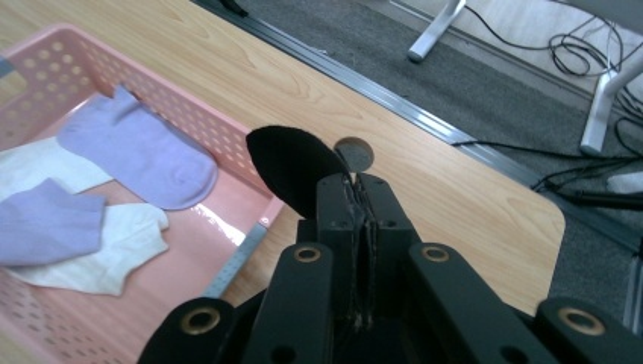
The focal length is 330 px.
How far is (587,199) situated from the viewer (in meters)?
1.088

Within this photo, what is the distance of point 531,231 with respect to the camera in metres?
0.370

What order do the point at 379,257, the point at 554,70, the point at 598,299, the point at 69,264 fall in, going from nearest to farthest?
the point at 379,257 < the point at 69,264 < the point at 598,299 < the point at 554,70

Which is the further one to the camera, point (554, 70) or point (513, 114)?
point (554, 70)

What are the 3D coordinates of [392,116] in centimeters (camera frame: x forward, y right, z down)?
(42.1, 9.1, -8.4)

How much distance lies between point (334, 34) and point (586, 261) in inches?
47.87

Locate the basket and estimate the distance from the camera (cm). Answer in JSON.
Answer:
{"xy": [228, 143], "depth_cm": 32.1}

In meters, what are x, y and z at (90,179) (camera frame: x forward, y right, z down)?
(0.336, -0.237, -0.002)

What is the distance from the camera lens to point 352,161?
391 mm

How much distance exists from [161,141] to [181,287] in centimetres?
15.8

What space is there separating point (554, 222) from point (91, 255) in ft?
1.603

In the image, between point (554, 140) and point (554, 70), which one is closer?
point (554, 140)

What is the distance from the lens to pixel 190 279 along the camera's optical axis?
307mm

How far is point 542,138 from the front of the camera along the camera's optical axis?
123.0 cm

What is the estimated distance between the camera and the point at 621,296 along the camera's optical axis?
101.5cm

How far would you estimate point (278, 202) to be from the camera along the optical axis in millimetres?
263

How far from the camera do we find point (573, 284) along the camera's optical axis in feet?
3.340

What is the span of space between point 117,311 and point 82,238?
2.98 inches
